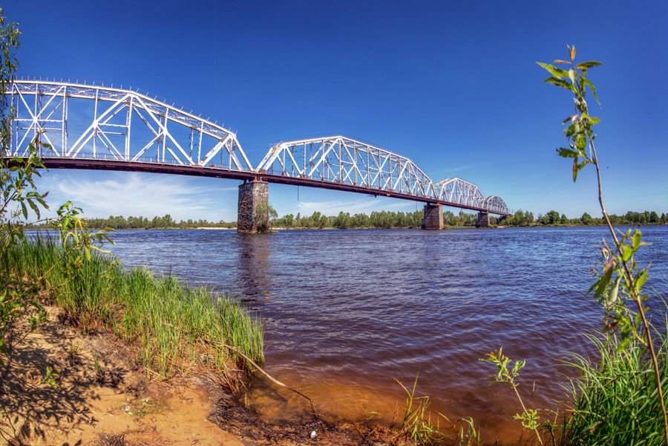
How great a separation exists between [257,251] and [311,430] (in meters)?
21.5

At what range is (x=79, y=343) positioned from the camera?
356cm

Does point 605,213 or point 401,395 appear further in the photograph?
point 401,395

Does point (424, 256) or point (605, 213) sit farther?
point (424, 256)

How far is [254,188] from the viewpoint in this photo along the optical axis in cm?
5444

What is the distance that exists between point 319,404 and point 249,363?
1.27 meters

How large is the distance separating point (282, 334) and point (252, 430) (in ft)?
10.1

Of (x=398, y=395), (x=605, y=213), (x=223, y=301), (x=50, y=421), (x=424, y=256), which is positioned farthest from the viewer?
(x=424, y=256)

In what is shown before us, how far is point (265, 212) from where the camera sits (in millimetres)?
55156

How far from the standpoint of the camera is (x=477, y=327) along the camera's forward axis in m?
6.80

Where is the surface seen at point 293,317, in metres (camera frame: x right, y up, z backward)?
(-0.97, -2.25, -7.43)

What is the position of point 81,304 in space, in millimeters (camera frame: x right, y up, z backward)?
(-3510, -1129, -4297)

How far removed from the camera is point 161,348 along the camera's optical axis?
3.95 m

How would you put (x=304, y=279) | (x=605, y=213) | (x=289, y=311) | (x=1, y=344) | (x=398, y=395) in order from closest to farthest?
1. (x=605, y=213)
2. (x=1, y=344)
3. (x=398, y=395)
4. (x=289, y=311)
5. (x=304, y=279)

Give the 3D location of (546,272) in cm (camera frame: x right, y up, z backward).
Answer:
(1000, -232, -1455)

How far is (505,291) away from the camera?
34.3 ft

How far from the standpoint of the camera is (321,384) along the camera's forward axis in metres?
4.43

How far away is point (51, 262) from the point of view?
5031mm

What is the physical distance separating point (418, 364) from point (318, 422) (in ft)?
7.29

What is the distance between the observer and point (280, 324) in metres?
6.88

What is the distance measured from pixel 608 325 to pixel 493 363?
4.17 meters

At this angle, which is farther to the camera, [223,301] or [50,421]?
[223,301]

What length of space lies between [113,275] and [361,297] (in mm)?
6307
